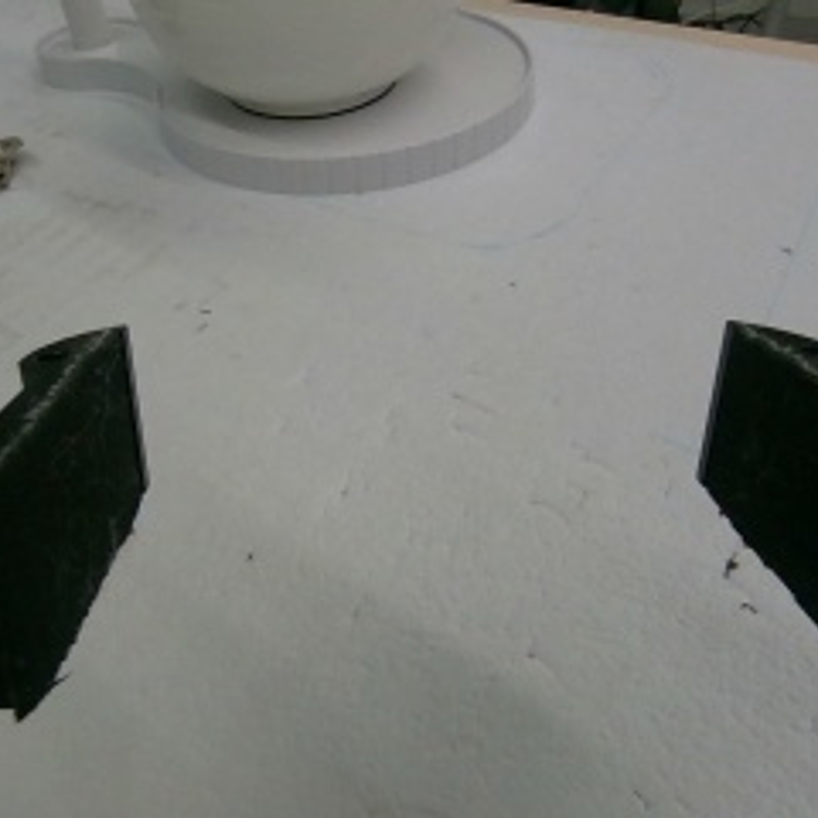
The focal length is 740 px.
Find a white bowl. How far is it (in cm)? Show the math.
Position in the image: (301, 59)
Opposite edges: (165, 57), (427, 57)
Apparent span = 427 - 165 = 262 px
Actual span ≈ 10.2 cm
Distance = focal length * actual span / apparent span = 740 * 10.2 / 262 = 28.8 cm
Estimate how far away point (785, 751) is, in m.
0.131
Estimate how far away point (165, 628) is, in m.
0.158
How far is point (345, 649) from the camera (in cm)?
15.2
